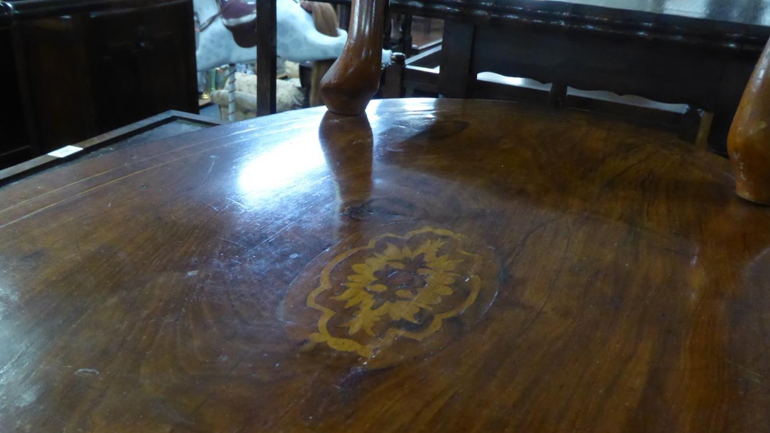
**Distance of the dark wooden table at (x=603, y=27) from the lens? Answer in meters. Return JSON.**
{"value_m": 2.10}

